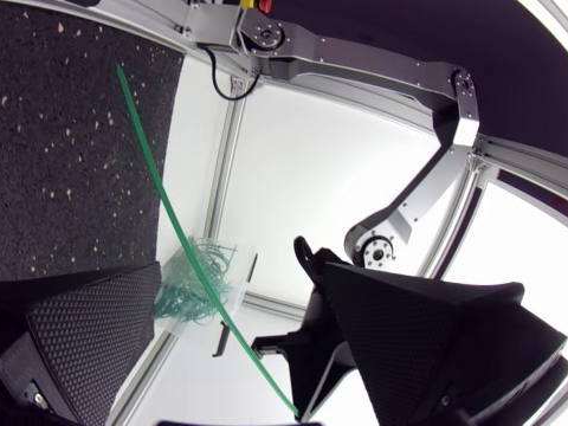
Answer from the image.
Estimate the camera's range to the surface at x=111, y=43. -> It's about 6.8 inches away.
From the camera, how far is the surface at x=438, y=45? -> 77.3 inches or so.
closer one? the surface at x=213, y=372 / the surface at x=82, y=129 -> The surface at x=82, y=129 is closer to the camera.
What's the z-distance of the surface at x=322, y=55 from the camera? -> About 11.2 inches from the camera.
